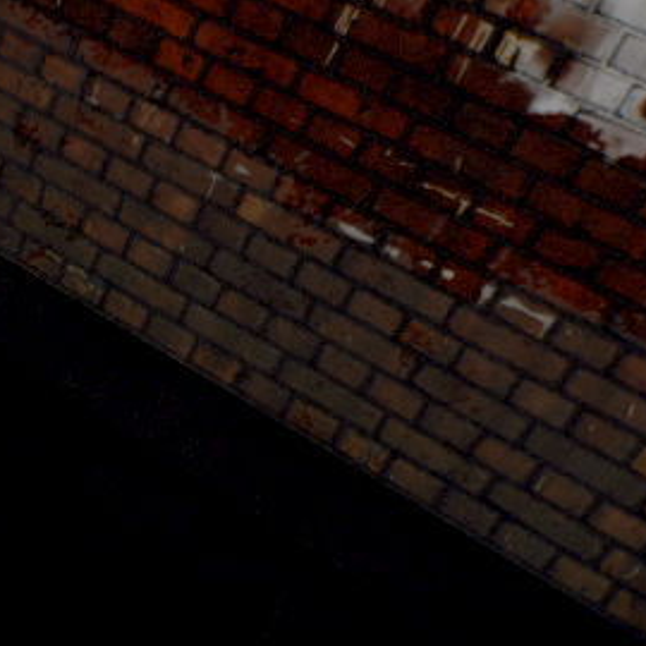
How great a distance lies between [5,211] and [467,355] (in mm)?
1408

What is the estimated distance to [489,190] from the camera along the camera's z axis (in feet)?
6.60

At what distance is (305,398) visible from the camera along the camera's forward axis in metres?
2.24

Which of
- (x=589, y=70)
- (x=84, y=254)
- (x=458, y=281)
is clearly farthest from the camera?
(x=84, y=254)

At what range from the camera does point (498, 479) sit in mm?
2222

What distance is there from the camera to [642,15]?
1.86 m

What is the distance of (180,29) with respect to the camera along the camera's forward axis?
2.00m

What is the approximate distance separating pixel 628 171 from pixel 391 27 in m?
0.65

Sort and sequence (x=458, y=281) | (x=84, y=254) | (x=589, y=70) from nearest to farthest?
(x=589, y=70) → (x=458, y=281) → (x=84, y=254)

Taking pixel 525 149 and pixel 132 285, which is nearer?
pixel 525 149

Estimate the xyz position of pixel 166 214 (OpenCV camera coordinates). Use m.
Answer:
(-0.46, -0.32, 2.15)

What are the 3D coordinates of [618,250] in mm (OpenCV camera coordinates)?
(679, -189, 2012)

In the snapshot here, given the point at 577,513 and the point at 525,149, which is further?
the point at 577,513

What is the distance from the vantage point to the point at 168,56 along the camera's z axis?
2022 mm

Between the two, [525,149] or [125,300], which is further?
[125,300]

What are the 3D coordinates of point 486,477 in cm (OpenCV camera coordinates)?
(41, 40, 222)

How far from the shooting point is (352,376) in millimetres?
2203

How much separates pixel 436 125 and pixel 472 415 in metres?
0.77

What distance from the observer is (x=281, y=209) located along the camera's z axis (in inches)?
82.7

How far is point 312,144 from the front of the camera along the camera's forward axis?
2.04 m

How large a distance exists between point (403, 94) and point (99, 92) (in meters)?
0.84

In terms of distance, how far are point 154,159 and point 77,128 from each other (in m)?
0.26

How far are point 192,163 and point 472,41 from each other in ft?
2.56
